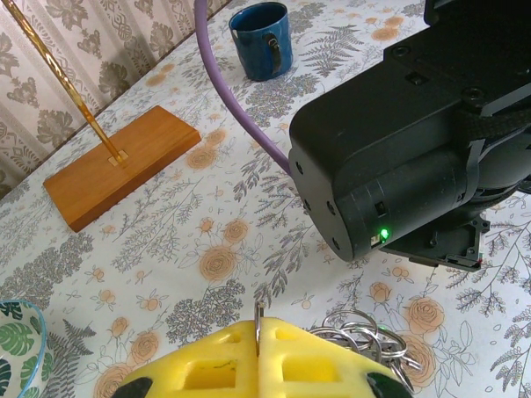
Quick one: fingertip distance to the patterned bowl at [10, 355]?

36.3cm

